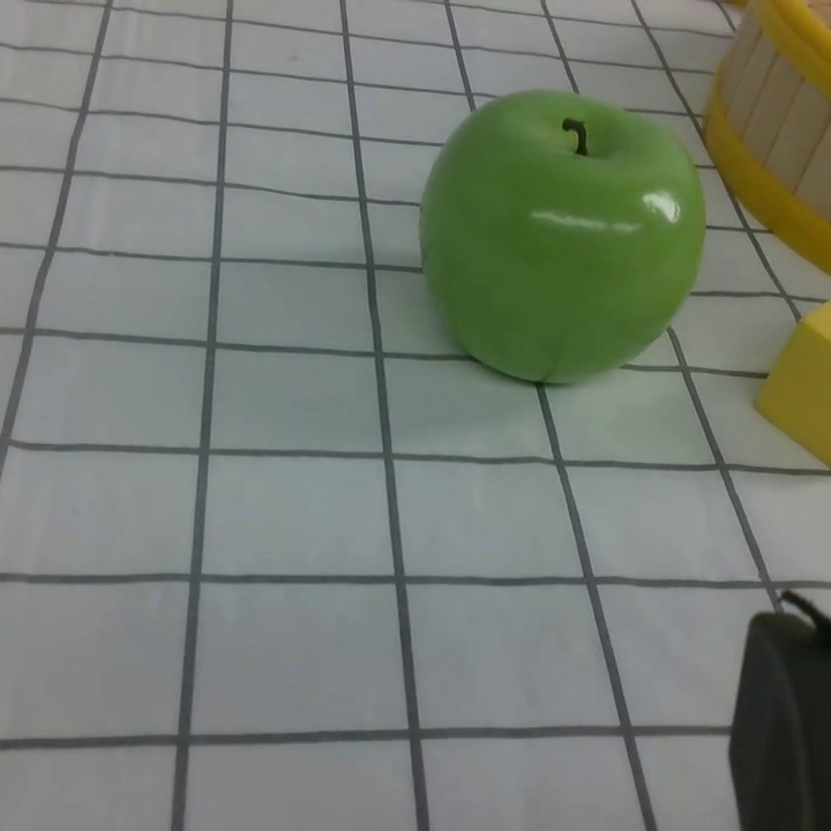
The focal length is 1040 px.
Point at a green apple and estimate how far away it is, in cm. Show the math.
Location: (562, 200)
Edges: (530, 380), (587, 98)
Size in the image = sqrt((587 - 530)^2 + (380 - 98)^2) = 288 px
True size: about 7.7 cm
Distance from the camera = focal length * true size / size in the image = 1040 * 7.7 / 288 = 27.8 cm
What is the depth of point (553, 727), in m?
0.228
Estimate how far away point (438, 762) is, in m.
0.218
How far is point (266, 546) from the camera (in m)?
0.248
